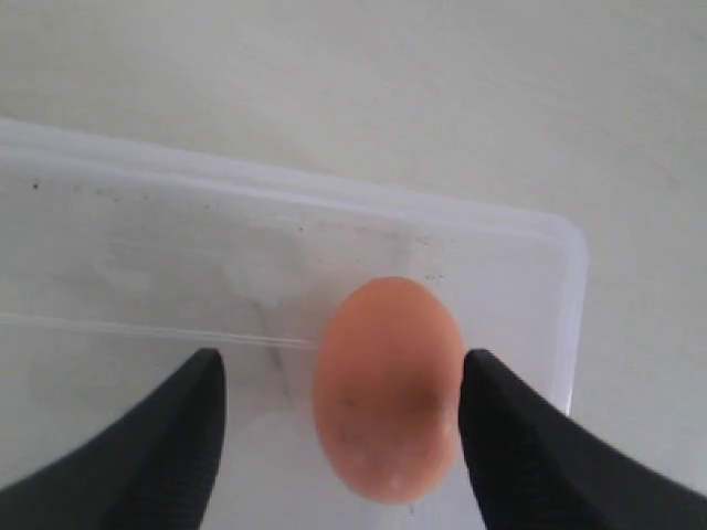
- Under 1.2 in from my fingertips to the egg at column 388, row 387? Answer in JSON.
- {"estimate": true}
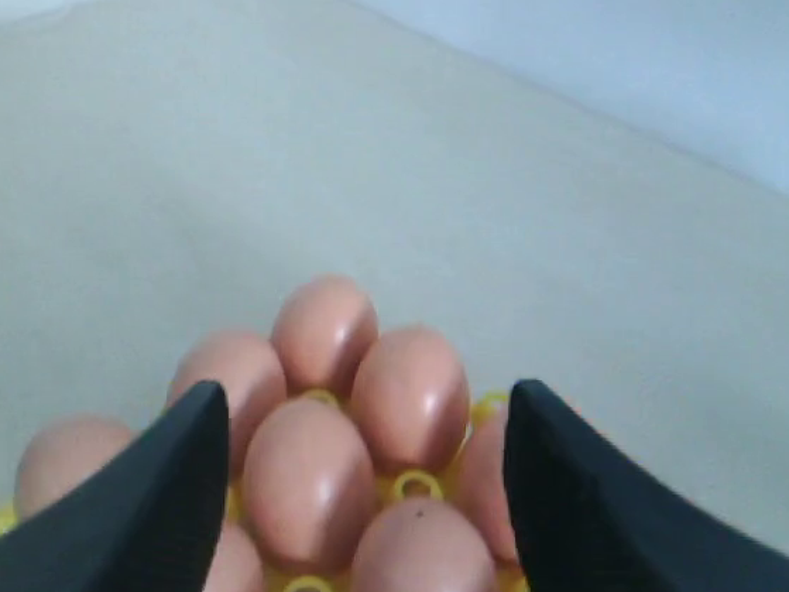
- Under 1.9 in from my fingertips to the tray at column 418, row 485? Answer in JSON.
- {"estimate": false}
